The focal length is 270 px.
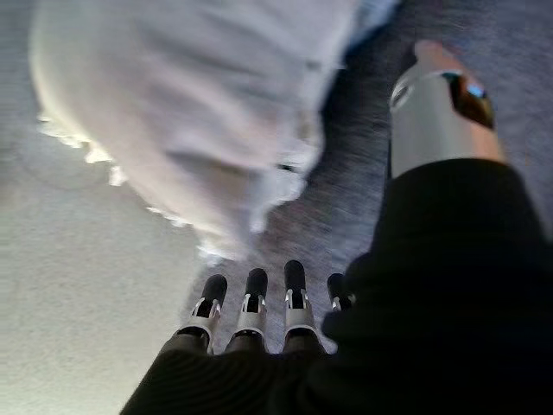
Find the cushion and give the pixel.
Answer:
[199, 105]

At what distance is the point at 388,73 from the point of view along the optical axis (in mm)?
187

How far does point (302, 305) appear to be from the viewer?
0.12 metres

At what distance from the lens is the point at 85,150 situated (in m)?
0.37
